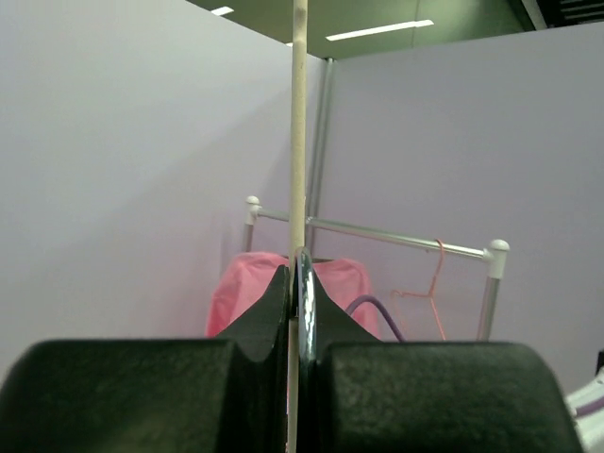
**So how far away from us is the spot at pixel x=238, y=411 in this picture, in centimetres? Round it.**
4 centimetres

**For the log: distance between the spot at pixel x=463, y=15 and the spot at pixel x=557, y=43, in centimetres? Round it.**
245 centimetres

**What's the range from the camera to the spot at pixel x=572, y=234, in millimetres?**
687 millimetres

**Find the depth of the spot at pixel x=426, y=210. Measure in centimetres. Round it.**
87 centimetres

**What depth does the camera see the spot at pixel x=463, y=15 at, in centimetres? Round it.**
268 centimetres

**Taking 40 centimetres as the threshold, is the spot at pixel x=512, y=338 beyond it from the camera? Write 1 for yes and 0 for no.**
1

